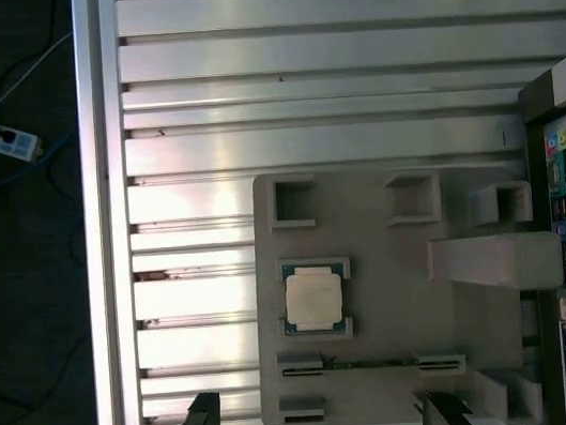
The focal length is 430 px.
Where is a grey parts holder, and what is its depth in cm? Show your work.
Pixel: (415, 335)
Opposite edges: (256, 301), (518, 293)
Span in the image = √((518 − 256)² + (301 − 293)²) = 262 px
Physical span ≈ 21.7 cm
Distance = focal length × physical span ÷ span in the image = 430 × 21.7 ÷ 262 = 35.6 cm
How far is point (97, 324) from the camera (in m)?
0.345
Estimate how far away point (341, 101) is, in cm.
35.7
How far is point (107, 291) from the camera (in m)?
0.347
